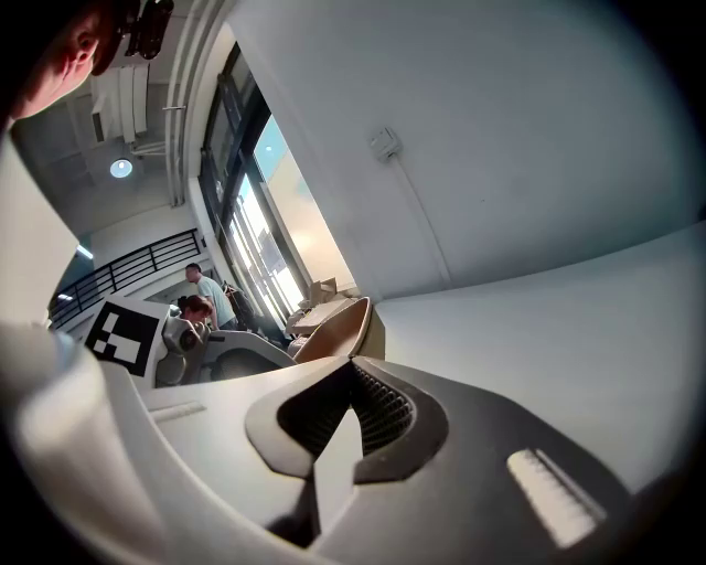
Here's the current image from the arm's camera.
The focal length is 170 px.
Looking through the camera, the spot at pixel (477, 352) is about 8.8in away.
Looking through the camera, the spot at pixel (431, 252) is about 20.2in away.
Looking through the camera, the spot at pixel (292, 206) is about 53.7in away.
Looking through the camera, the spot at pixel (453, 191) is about 15.7in away.
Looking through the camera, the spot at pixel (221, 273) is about 124.6in away.
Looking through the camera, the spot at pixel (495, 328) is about 9.6in away.
